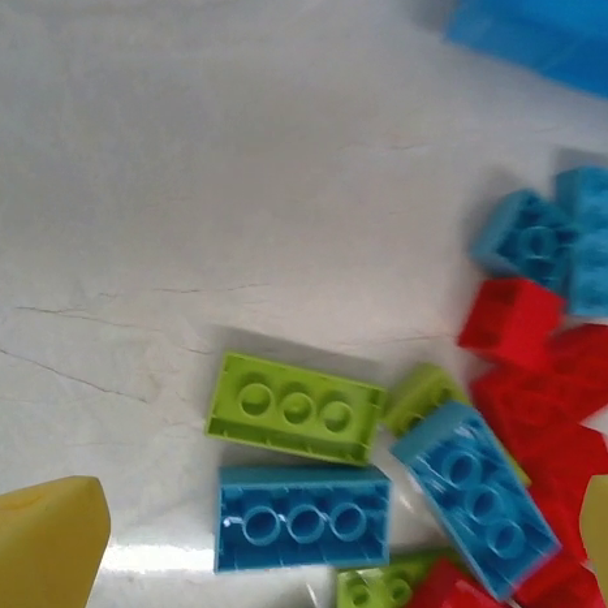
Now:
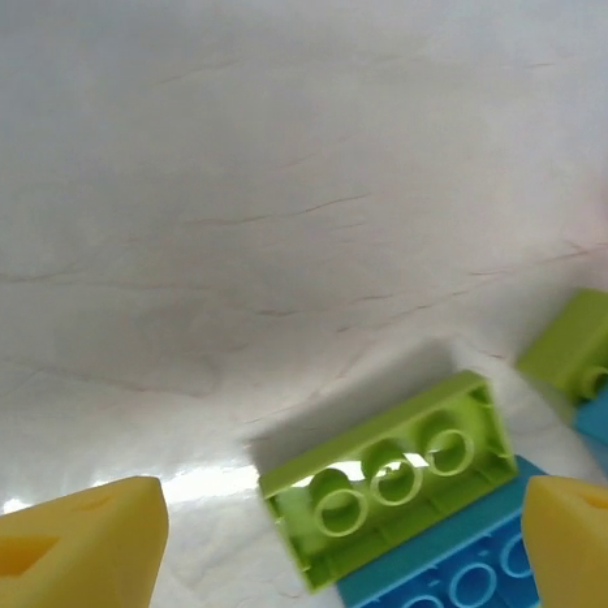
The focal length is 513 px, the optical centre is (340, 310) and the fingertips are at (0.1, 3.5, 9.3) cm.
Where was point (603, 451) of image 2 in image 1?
[401, 465]
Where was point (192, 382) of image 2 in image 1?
[141, 391]
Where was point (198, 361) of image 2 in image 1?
[146, 378]
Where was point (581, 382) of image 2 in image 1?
[400, 420]
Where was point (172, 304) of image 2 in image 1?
[135, 338]
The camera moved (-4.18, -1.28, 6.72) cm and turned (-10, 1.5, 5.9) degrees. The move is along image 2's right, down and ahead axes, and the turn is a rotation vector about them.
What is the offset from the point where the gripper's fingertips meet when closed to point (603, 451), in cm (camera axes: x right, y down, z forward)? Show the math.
Same point in image 1: (401, 465)
Lens distortion: small
Without the rotation = (401, 465) rotated by (10, -1.5, -5.9) degrees = (396, 365)
Shift in x = 396 − 603 = -207 px
Pixels from centre = 396 − 340 = 56 px
Depth = (focal length × move right − pixels from centre × move ahead) ÷ shift = (513 × (-4.18) − 56 × 6.72) ÷ (-207) = (-2144.34 − 376.32) ÷ (-207) = -2520.66 ÷ (-207) = 12.2 cm
Right of the camera = (x − centre x) × depth ÷ focal length = (603 − 340) × 12.2 ÷ 513 = 6.3 cm
Down from the camera = (y − centre y) × depth ÷ focal length = (451 − 310) × 12.2 ÷ 513 = 3.4 cm
Offset = (right, down, depth) − fingertips = (6.3, 3.4, 12.2) − (0.1, 3.5, 9.3) = (6.2, -0.1, 2.9) cm
Is that point where the fingertips would close? no
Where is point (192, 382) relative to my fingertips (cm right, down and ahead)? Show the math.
Same point in image 1: (141, 391)
Lens distortion: small
Without the rotation = (141, 391) rotated by (10, -1.5, -5.9) degrees = (133, 322)
Shift in y = 322 − 382 = -60 px
Pixels from centre = 322 − 310 = 12 px
Depth = (focal length × move down − pixels from centre × move ahead) ÷ shift = (513 × (-1.28) − 12 × 6.72) ÷ (-60) = (-656.64 − 80.64) ÷ (-60) = -737.28 ÷ (-60) = 12.3 cm
Right of the camera = (x − centre x) × depth ÷ focal length = (192 − 340) × 12.3 ÷ 513 = -3.5 cm
Down from the camera = (y − centre y) × depth ÷ focal length = (382 − 310) × 12.3 ÷ 513 = 1.7 cm
Offset = (right, down, depth) − fingertips = (-3.5, 1.7, 12.3) − (0.1, 3.5, 9.3) = (-3.6, -1.8, 3.0) cm
Is that point where the fingertips would close? no
